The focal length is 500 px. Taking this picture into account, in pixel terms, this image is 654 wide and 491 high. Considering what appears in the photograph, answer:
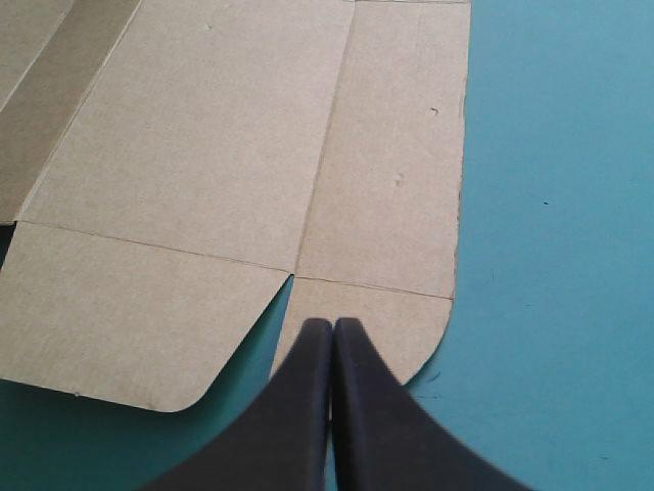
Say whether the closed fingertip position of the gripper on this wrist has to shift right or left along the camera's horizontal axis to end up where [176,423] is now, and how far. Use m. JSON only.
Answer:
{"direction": "left", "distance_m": 0.082}

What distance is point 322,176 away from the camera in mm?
353

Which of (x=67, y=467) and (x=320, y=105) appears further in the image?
(x=320, y=105)

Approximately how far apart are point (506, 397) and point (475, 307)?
5.1 cm

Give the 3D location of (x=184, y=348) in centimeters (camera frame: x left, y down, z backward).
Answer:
(7.9, 7.0, -28.2)

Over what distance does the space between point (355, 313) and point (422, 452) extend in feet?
0.747

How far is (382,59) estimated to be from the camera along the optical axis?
40.9cm

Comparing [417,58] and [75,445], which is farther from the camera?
[417,58]

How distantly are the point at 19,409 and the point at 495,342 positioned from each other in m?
0.270

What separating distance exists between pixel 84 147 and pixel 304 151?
0.529 ft

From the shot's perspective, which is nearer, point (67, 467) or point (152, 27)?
point (67, 467)

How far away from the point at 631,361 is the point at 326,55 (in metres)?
0.302

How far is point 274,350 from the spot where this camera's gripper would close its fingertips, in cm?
17.7

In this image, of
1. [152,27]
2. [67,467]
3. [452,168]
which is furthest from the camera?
[152,27]

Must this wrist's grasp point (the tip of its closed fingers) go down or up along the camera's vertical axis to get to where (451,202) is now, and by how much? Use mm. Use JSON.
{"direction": "up", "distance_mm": 45}

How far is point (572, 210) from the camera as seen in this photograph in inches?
12.79

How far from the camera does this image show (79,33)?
0.451 meters

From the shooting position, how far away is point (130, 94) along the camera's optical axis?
40.0 cm

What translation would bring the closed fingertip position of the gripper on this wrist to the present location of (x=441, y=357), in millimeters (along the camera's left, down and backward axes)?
(-63, 44, -161)

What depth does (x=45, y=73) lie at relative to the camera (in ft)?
1.404

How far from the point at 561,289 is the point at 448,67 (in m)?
0.196

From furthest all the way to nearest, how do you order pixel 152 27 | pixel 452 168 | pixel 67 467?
pixel 152 27, pixel 452 168, pixel 67 467

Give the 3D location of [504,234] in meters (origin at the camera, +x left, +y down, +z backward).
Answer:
(-0.112, 0.008, -0.319)

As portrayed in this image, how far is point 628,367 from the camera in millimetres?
272

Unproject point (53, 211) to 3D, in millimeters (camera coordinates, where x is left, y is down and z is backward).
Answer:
(183, -7, -342)

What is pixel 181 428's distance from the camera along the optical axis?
274mm

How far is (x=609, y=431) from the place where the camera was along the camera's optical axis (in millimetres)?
257
